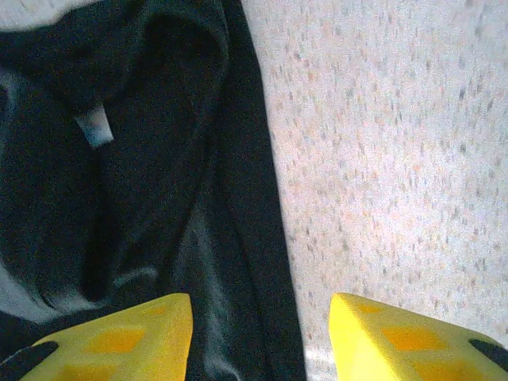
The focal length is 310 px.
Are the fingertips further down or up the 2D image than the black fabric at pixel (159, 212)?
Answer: down
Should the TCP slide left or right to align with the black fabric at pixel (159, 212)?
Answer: left
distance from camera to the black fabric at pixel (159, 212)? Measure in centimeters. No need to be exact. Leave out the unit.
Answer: 20
